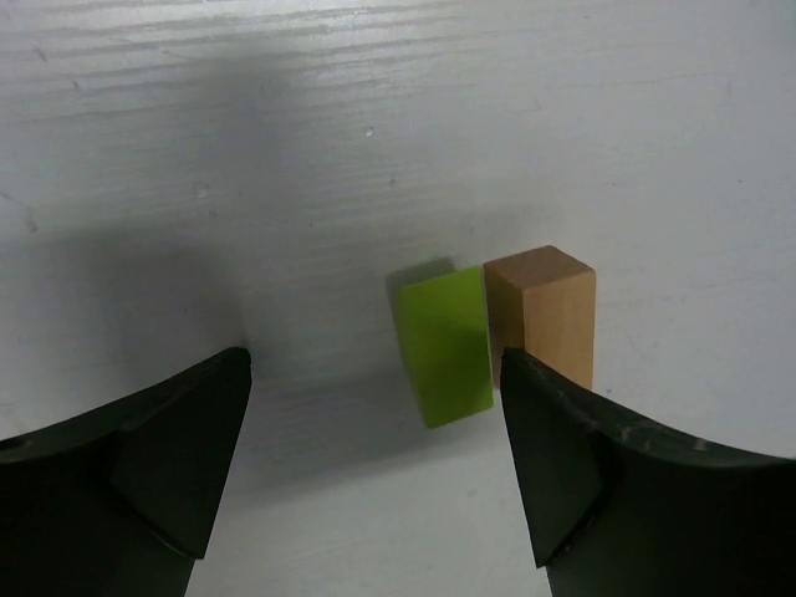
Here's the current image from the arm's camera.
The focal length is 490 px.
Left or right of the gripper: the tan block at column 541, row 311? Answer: Right, no doubt.
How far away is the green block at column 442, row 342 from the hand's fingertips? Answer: Looks like 1 inch.
